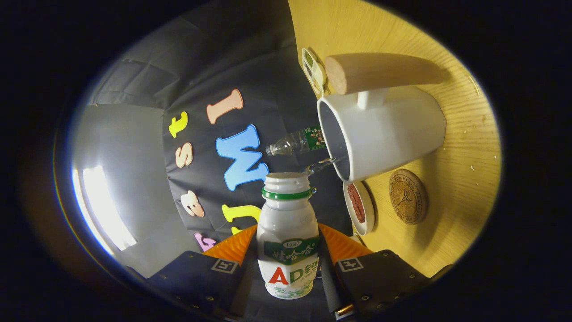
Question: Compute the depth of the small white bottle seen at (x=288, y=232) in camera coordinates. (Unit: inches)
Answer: About 3.9 in.

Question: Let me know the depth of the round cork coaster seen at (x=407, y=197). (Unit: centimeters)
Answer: It's roughly 13.4 cm from the lens.

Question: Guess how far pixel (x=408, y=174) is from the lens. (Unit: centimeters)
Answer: Its depth is about 12.8 cm.

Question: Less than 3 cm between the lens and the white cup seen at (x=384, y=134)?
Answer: No

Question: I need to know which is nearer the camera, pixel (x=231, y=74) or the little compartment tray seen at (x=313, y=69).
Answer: Looks like the little compartment tray seen at (x=313, y=69).

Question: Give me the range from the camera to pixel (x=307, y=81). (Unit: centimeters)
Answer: The depth is 74.5 cm.

